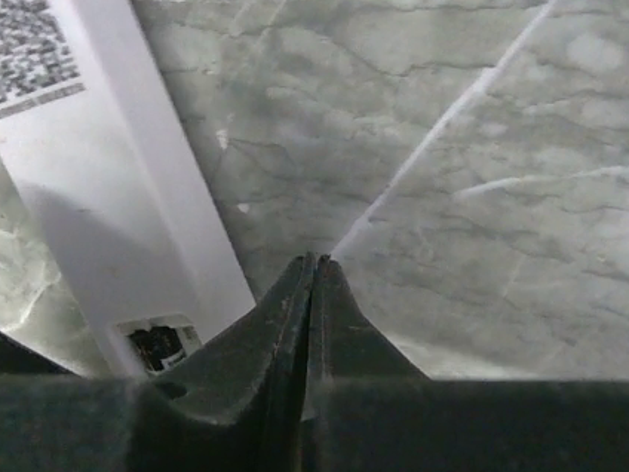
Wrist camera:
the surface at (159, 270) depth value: 0.143 m
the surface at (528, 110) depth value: 0.124 m
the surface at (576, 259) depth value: 0.135 m
